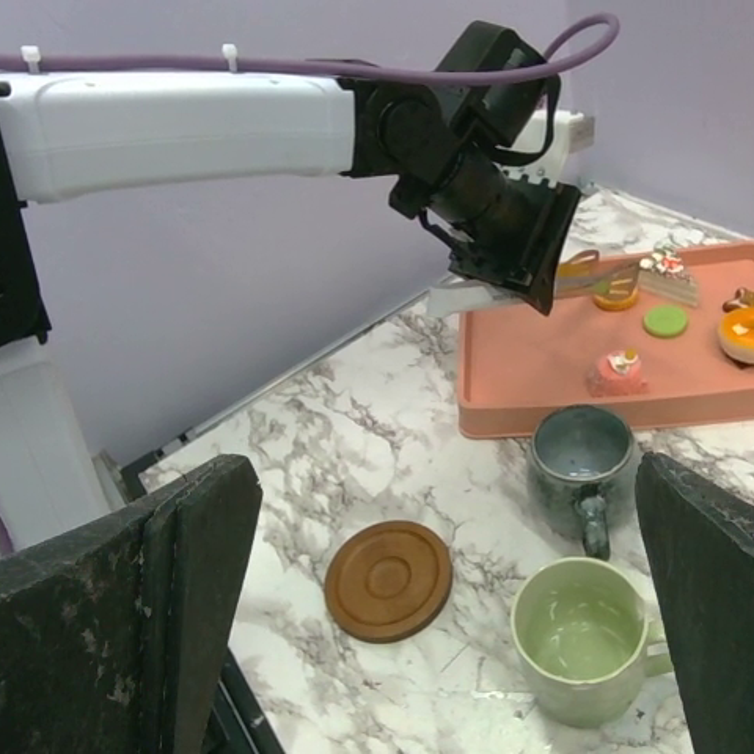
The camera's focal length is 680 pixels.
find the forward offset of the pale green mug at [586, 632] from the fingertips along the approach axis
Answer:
10 centimeters.
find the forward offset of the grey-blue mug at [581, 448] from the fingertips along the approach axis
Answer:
23 centimeters.
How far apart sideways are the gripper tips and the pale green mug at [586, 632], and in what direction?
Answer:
Right by 9 centimeters.
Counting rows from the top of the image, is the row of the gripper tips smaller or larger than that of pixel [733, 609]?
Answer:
Smaller.
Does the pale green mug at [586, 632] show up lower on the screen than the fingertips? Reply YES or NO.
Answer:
YES.
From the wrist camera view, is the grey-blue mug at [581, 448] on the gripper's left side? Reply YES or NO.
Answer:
NO.
